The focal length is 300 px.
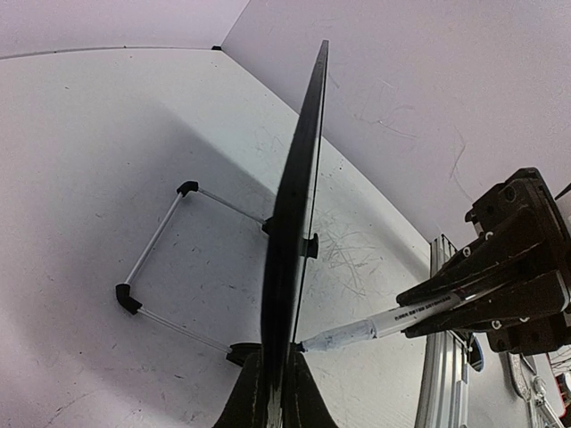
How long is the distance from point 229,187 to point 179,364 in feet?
0.73

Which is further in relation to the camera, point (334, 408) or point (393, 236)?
point (393, 236)

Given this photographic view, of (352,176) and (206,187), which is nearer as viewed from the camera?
(206,187)

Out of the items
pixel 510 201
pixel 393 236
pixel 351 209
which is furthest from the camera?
pixel 393 236

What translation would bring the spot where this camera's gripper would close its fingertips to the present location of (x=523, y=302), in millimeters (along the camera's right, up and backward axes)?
(107, 10, -5)

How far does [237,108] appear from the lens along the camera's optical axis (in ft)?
1.72

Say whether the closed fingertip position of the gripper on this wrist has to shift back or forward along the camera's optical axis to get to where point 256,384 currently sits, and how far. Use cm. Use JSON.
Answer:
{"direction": "back", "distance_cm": 2.2}

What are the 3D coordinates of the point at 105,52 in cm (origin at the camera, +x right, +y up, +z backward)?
(-28.7, 26.1, -40.5)

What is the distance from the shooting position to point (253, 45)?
689 mm

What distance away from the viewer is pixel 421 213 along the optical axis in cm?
66.7

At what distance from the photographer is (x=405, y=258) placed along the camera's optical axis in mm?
528

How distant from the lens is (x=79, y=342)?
0.17 metres

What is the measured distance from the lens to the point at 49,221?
0.20m

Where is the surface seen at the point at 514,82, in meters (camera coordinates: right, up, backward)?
(0.501, 0.267, -0.470)

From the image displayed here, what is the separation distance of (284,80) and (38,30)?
1.779 ft

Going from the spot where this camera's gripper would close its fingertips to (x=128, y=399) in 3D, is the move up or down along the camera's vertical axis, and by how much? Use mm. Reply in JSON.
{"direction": "down", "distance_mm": 78}

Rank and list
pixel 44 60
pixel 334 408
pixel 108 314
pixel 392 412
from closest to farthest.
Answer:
pixel 108 314, pixel 334 408, pixel 392 412, pixel 44 60

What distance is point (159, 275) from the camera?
9.47 inches

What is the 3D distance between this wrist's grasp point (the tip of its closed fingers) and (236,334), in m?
0.17

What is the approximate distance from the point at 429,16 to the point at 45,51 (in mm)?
725

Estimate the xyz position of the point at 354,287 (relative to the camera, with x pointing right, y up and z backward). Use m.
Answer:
(0.101, -0.105, -0.384)

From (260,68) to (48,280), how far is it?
0.68 m

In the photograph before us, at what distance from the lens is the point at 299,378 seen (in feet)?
0.24

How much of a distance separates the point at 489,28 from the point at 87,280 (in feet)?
2.54

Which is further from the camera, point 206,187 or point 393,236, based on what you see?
point 393,236

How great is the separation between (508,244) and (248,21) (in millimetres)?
767

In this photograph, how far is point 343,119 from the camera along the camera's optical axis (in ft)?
2.20
